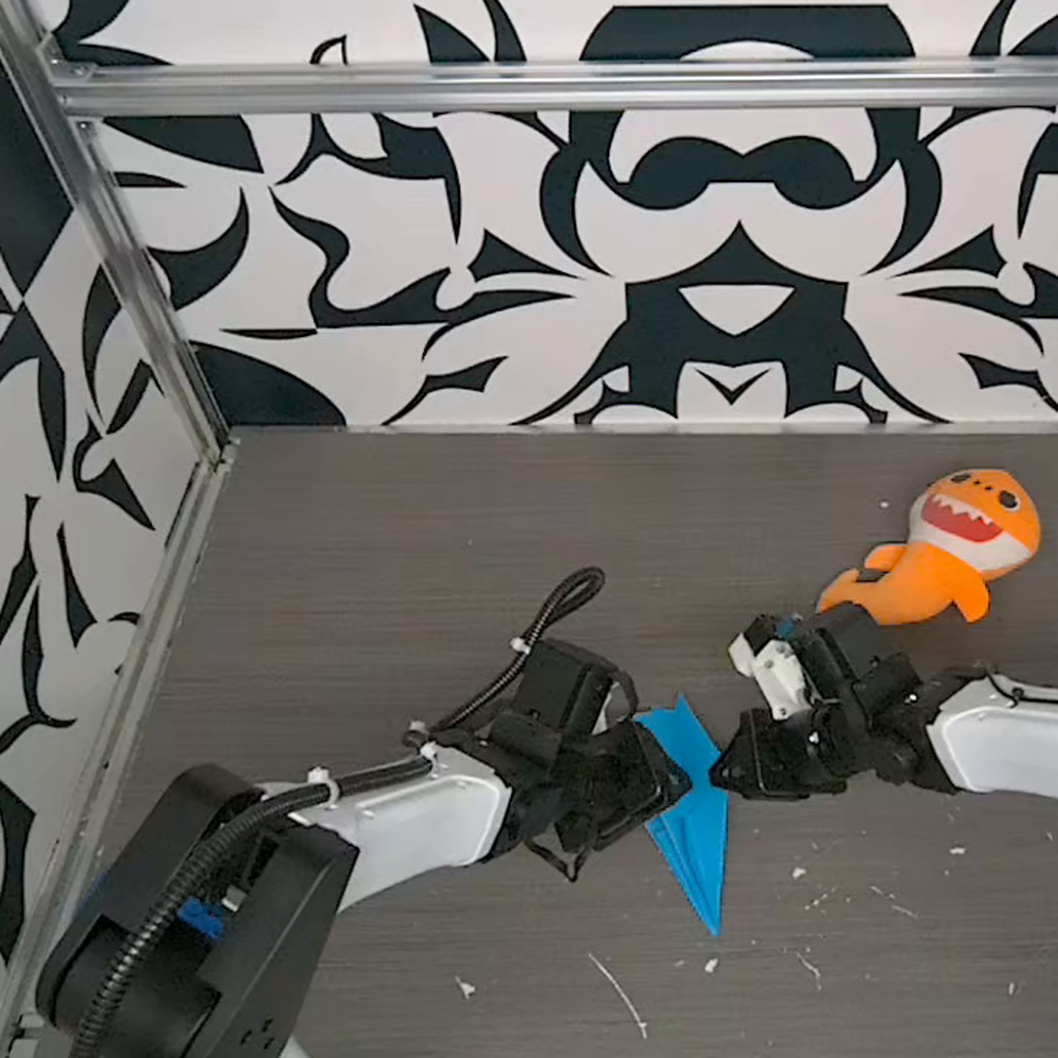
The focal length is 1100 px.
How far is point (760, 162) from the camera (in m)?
1.033
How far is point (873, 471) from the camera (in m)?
1.283
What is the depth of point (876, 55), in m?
0.951
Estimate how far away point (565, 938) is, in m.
0.888
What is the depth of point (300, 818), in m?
0.506
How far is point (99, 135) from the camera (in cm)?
100.3
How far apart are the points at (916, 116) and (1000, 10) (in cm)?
11.2
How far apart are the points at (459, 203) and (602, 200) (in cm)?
14.0
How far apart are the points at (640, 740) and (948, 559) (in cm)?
38.0
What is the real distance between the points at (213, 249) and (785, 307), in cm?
58.5
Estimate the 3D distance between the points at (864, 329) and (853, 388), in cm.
8.7
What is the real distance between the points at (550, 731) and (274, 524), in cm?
60.4
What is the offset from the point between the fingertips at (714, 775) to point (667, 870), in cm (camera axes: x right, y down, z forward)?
-3.9, 7.4, -2.6
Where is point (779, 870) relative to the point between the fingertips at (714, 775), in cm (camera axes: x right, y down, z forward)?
5.4, 7.5, -2.2
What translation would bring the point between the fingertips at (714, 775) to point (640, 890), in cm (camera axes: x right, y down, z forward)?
-6.2, 9.0, -2.9
